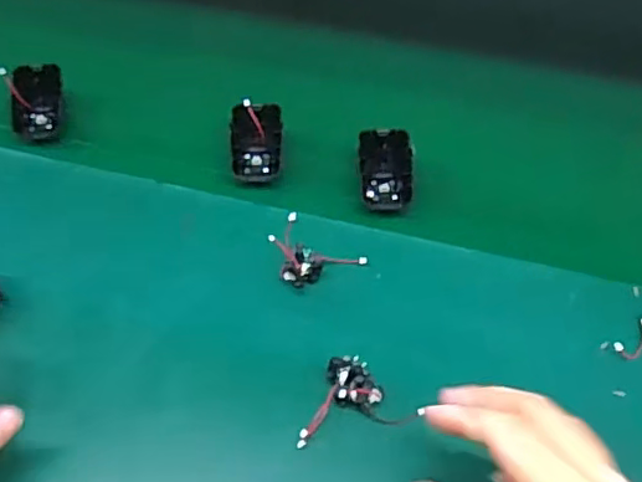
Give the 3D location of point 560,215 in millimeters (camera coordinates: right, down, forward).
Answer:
(223, -24, 665)

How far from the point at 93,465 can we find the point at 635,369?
386mm

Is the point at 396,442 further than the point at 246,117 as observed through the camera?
No

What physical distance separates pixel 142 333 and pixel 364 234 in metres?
0.190

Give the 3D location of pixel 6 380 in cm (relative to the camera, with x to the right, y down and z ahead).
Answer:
(-22.5, 10.0, 49.4)

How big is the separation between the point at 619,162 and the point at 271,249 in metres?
0.346

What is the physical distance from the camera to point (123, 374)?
0.504m

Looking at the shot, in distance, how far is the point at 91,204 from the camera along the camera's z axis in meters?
0.571

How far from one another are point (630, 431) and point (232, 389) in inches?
10.91

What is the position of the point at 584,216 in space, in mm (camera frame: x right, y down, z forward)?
(245, -23, 668)

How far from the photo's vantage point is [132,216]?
0.566m

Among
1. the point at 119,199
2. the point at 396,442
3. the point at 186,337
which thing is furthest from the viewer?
the point at 119,199

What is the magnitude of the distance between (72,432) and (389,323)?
0.241m

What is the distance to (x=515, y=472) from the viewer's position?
0.330 meters

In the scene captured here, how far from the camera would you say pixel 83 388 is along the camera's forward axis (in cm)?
49.8

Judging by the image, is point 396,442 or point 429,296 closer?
point 396,442

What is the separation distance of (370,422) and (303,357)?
68 millimetres

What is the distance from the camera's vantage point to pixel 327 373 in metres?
0.499

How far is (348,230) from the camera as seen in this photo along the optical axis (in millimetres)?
564

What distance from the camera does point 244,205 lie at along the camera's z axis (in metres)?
0.571

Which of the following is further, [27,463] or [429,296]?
[429,296]

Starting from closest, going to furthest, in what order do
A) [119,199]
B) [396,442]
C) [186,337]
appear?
[396,442]
[186,337]
[119,199]

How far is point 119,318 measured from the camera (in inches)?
20.66
